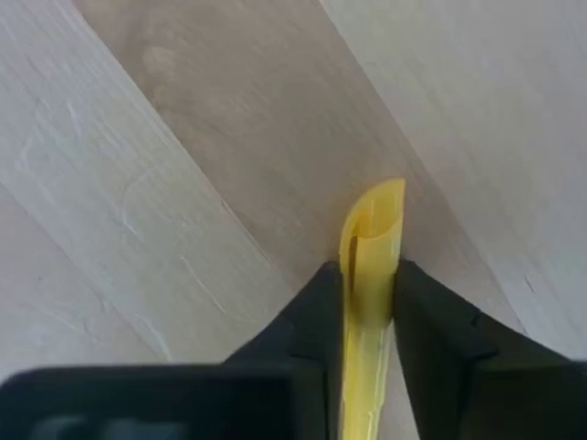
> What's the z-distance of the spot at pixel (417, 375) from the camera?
3.2in
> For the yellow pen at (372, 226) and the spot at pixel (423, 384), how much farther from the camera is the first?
0.8in
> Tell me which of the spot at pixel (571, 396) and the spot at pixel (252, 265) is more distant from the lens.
the spot at pixel (252, 265)
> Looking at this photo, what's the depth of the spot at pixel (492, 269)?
3.9in
